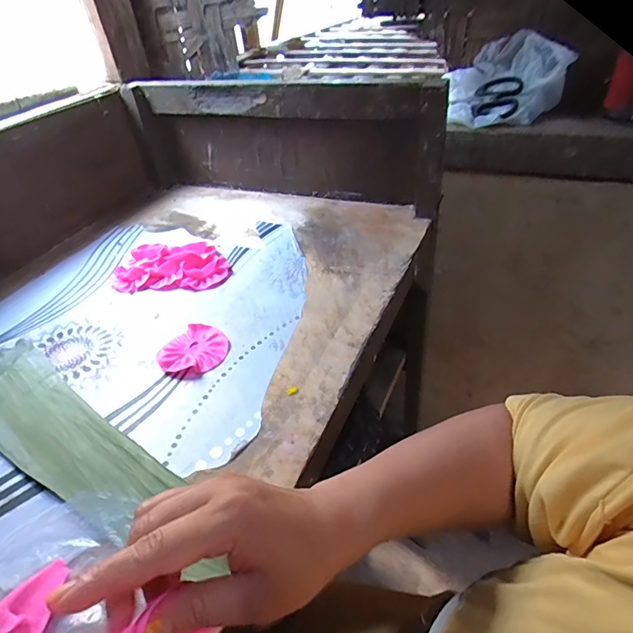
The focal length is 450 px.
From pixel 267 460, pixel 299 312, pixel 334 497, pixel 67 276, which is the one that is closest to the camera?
pixel 334 497

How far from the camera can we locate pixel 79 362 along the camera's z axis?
1.610 feet

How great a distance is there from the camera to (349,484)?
276mm

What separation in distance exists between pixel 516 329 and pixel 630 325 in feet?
0.573

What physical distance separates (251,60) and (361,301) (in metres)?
0.834

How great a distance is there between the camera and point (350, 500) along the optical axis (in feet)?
0.861

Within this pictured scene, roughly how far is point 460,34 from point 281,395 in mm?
609

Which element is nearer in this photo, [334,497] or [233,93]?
[334,497]

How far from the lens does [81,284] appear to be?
2.020ft

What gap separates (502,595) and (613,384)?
67.9cm

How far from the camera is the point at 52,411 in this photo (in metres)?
0.437

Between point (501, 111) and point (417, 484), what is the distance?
57.6 centimetres

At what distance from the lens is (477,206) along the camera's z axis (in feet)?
2.395

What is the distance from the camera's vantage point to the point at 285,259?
0.624m

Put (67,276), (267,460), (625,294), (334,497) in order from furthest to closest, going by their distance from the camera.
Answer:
1. (625,294)
2. (67,276)
3. (267,460)
4. (334,497)

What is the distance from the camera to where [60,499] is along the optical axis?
359 mm

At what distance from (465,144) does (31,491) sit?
0.677 metres

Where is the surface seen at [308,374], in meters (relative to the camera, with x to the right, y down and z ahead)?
(-0.008, 0.058, 0.449)

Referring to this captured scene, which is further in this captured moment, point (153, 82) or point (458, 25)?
point (153, 82)

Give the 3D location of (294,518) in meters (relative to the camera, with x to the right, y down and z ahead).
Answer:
(-0.011, 0.100, 0.222)

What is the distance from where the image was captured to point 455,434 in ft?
1.091

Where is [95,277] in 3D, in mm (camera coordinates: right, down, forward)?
(-309, -54, 625)
